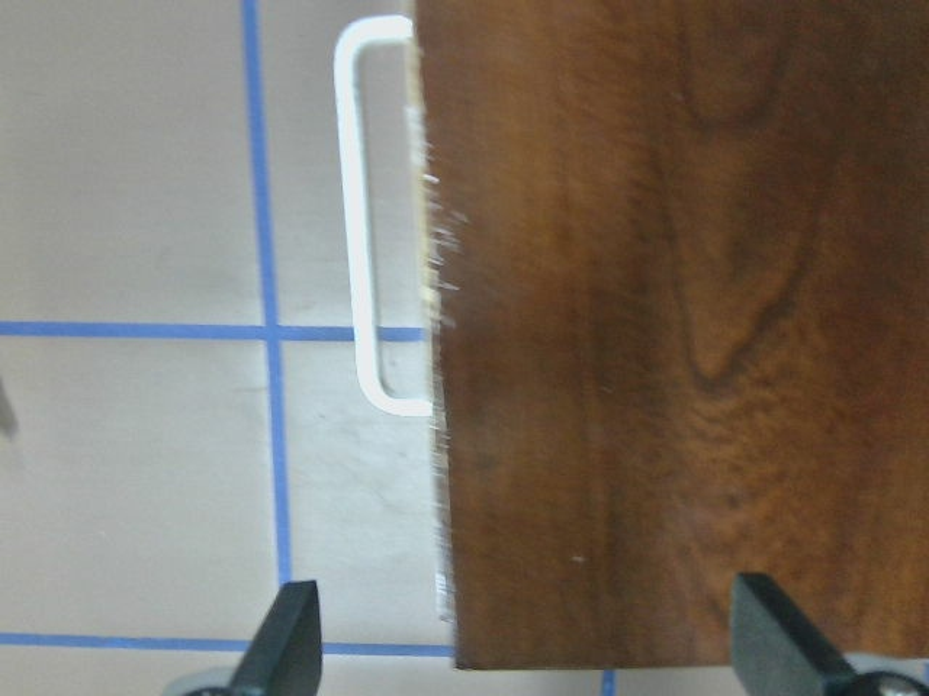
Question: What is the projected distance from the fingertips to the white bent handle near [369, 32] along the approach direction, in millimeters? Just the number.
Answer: 284

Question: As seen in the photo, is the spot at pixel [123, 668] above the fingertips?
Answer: no

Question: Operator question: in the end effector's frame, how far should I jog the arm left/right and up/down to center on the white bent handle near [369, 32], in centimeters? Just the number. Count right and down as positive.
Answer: -7.6, -22.5

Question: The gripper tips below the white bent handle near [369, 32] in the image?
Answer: yes

